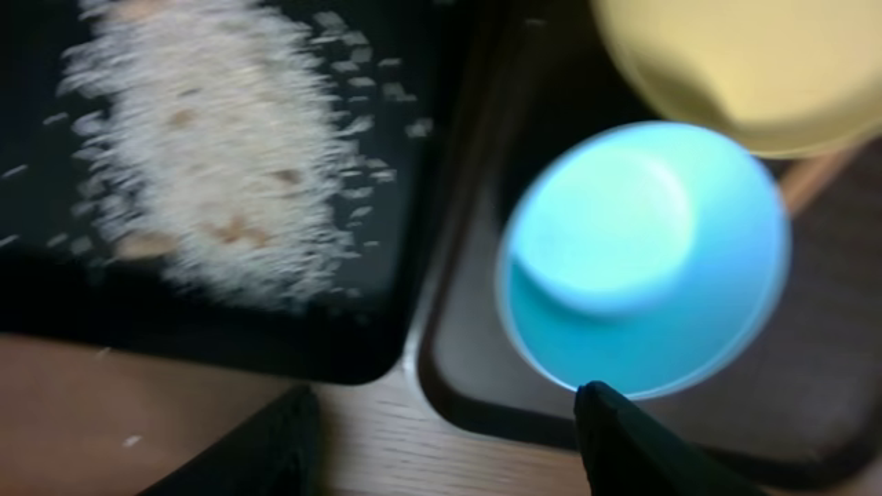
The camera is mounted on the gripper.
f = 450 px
Seen from the wrist camera, the light blue bowl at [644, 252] is offset from the fingertips by 102 mm right.
Seen from the wrist camera, the black tray at [77, 301] is offset from the fingertips by 169 mm left.
Along the camera's viewing axis, the light blue bowl is 228 mm out.
